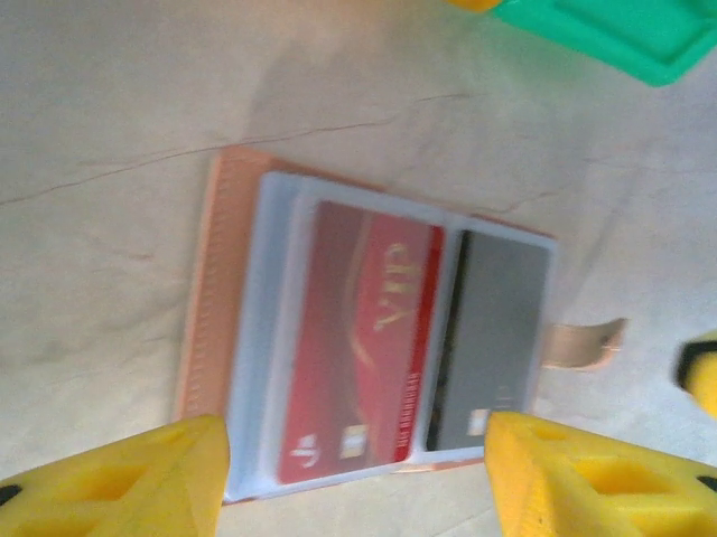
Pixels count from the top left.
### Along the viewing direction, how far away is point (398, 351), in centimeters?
About 15.0 cm from the camera.

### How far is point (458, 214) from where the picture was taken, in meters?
0.177 m.

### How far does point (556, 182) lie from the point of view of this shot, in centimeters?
Its depth is about 21.0 cm.

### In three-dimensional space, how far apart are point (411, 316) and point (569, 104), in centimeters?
About 13.9 cm apart.

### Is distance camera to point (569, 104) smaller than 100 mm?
no

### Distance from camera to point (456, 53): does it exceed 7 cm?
yes

